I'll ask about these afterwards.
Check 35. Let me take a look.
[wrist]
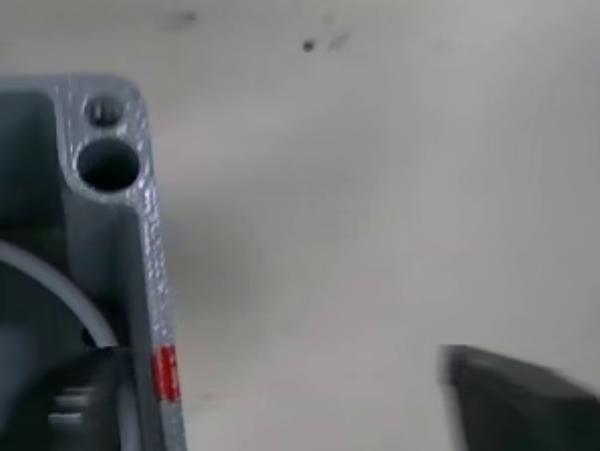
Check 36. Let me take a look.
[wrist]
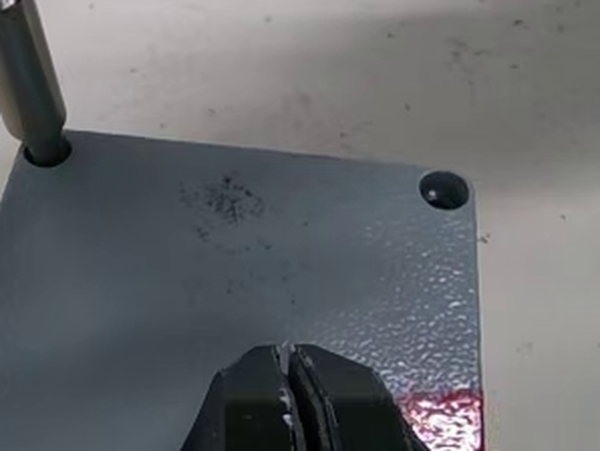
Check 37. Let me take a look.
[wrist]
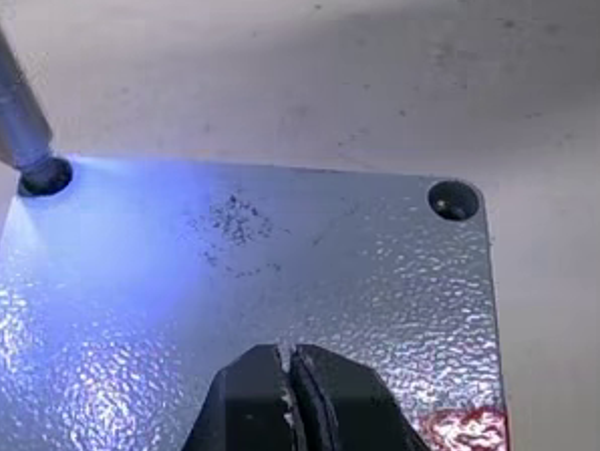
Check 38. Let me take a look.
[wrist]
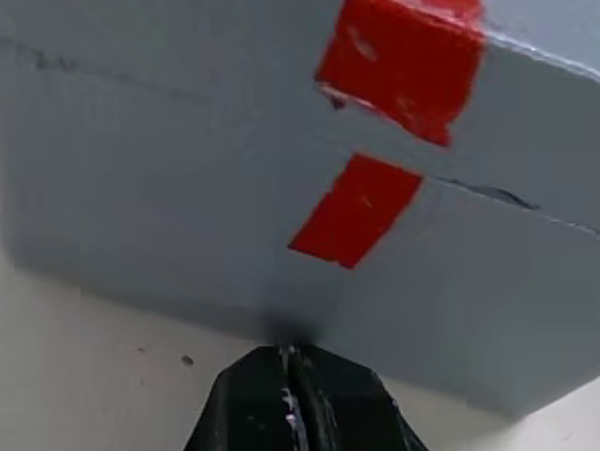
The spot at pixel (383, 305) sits 82 mm from the camera.
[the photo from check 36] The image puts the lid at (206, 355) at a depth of 103 mm.
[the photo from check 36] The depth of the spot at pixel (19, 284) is 107 mm.
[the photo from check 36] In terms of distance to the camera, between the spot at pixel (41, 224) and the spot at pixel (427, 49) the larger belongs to the spot at pixel (427, 49).
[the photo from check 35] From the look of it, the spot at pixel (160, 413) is 85 mm from the camera.
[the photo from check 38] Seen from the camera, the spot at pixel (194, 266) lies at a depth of 83 mm.
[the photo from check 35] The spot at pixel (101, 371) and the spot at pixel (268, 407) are 37 mm apart.
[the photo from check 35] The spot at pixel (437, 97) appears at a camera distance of 159 mm.
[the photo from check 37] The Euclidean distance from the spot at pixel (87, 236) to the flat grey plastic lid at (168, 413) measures 30 mm.
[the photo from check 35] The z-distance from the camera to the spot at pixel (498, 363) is 92 mm.
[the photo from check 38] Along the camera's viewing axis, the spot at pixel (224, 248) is 79 mm out.
